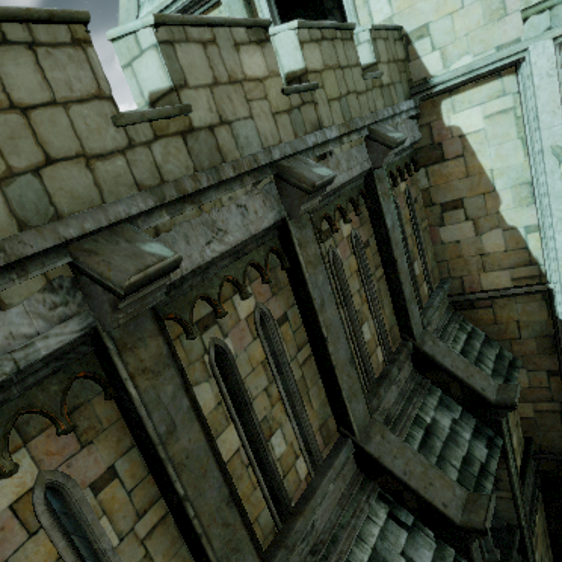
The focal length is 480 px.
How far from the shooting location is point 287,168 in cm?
609

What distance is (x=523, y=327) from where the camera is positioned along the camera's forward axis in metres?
12.1

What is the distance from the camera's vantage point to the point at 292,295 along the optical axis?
21.8 ft

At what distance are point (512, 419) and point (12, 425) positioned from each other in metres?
11.6

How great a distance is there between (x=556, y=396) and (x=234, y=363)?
10320mm

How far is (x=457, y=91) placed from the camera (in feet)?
36.7

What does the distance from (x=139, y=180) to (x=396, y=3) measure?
906 cm

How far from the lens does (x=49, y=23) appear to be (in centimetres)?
386

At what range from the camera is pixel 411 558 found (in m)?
6.61

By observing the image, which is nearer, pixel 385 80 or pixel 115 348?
pixel 115 348

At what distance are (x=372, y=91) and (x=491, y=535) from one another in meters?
9.31

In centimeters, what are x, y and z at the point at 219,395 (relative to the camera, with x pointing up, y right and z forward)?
(-126, -67, 510)

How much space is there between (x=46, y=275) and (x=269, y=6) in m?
11.1

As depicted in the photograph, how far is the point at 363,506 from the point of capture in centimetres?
686

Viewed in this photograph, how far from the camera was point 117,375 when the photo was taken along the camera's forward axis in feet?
12.5

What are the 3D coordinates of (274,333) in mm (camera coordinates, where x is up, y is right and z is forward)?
(-695, -100, 6116)

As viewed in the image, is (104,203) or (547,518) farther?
(547,518)

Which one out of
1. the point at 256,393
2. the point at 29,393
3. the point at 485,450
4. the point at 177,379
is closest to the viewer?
the point at 29,393

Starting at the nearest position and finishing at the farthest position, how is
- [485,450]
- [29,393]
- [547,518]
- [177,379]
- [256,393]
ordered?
[29,393] < [177,379] < [256,393] < [485,450] < [547,518]

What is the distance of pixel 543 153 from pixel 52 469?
1066 centimetres

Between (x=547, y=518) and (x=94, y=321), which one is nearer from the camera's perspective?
(x=94, y=321)

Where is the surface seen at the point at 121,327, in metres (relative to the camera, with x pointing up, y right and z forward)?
(-0.39, -1.32, 3.87)

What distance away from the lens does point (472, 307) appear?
12551mm
